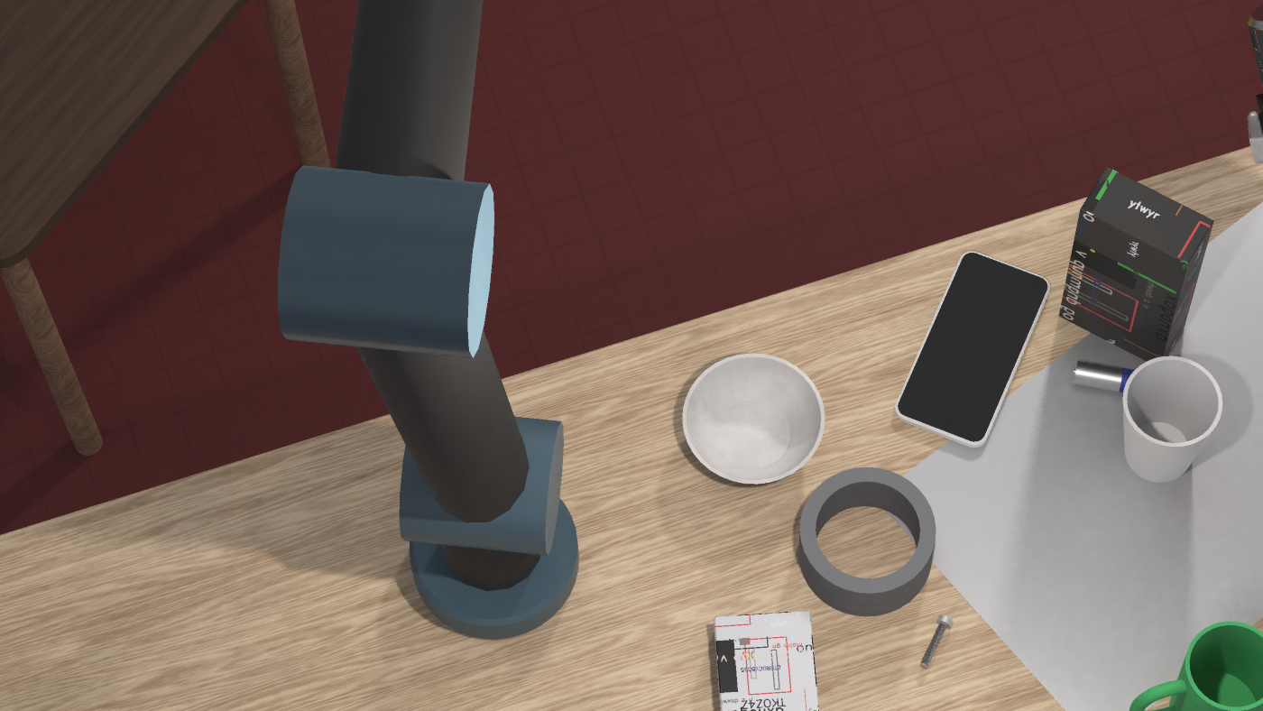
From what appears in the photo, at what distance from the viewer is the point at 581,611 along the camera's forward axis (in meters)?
2.566

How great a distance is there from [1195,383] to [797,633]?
0.346 metres

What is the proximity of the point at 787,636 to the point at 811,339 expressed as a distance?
25.4 centimetres

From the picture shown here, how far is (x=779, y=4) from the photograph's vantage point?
3.708 metres

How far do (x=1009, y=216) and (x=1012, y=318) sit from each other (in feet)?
3.153

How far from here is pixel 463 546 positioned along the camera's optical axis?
244.1 cm

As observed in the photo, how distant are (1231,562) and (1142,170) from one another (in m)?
1.105

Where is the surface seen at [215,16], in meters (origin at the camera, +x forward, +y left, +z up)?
(3.189, 0.381, 0.310)

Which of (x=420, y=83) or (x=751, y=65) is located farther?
(x=751, y=65)

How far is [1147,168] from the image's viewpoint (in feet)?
11.862

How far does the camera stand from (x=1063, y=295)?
2622 millimetres

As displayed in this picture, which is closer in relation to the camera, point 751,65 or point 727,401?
point 727,401

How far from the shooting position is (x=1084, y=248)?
8.331 feet

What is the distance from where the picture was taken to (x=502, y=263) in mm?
3589

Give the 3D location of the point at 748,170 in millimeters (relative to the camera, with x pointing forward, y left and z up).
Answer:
(3627, -122, 193)

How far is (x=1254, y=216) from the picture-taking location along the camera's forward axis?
268.7 cm

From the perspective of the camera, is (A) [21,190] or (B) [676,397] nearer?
(B) [676,397]

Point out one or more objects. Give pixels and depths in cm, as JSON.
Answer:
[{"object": "bolt", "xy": [936, 637], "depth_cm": 254.2}, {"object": "cup", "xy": [1168, 416], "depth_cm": 260.3}]
